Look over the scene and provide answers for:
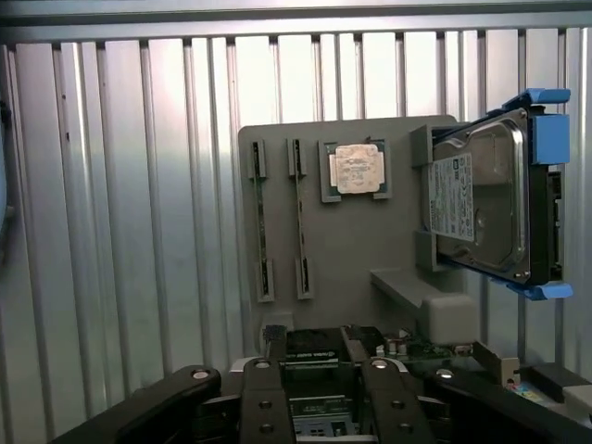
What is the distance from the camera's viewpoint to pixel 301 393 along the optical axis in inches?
13.58

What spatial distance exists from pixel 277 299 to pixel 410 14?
299 mm

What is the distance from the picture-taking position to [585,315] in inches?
14.56

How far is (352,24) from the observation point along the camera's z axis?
1.119 feet

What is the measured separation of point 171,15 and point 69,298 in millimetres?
283

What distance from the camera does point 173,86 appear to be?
33.8cm

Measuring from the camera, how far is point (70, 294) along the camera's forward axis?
34.3 cm

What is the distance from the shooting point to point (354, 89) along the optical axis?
0.34 m

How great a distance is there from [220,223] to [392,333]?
19.0 cm

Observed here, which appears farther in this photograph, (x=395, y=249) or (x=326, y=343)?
(x=395, y=249)

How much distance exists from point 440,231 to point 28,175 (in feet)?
1.23

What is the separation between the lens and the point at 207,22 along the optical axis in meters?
0.34

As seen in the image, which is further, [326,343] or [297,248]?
[297,248]

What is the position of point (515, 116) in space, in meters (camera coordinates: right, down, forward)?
(0.125, -0.060, 0.206)

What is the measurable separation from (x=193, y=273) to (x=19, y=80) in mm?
240

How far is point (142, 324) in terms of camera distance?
34.9 cm

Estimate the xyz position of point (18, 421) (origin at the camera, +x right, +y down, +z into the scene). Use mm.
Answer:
(-268, 193, 347)

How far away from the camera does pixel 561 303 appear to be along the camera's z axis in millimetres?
369

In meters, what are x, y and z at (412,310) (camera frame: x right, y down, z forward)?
(0.077, 0.059, 0.240)

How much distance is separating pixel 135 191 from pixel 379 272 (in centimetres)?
24.1
